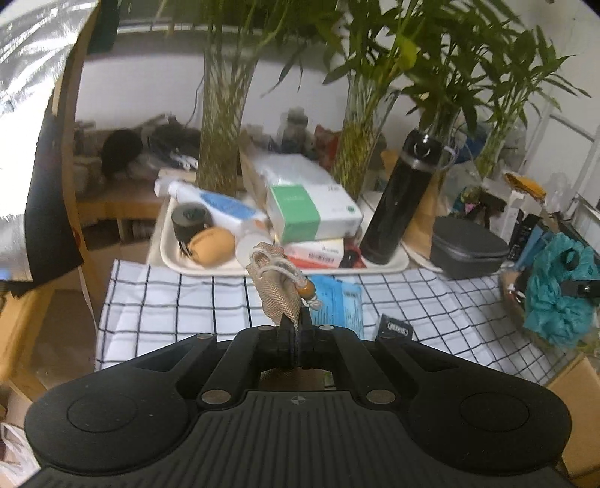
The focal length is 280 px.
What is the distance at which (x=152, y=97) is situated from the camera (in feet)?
2.507

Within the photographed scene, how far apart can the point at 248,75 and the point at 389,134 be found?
814mm

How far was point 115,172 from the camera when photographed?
621mm

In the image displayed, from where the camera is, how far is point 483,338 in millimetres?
385

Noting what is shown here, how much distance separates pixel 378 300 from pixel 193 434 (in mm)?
402

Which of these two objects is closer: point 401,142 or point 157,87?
point 157,87

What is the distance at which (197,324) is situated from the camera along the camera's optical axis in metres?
0.308

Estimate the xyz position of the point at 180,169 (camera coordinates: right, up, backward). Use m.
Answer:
(-0.280, 0.193, -0.603)

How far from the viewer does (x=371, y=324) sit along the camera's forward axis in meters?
0.375

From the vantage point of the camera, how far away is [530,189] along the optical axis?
64.8 centimetres

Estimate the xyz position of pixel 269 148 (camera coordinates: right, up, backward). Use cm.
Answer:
(-8.6, 30.7, -80.0)

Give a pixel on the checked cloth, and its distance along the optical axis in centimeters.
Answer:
(168, 300), 32.2 centimeters

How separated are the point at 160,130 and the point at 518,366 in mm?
975

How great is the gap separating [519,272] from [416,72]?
1.782ft

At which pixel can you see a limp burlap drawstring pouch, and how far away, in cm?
(275, 287), 14.3 cm

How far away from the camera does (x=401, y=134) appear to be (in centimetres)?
103.7

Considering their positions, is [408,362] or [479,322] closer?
[408,362]

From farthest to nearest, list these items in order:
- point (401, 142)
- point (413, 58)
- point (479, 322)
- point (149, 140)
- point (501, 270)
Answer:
point (401, 142) → point (149, 140) → point (501, 270) → point (479, 322) → point (413, 58)

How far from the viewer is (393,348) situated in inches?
3.37
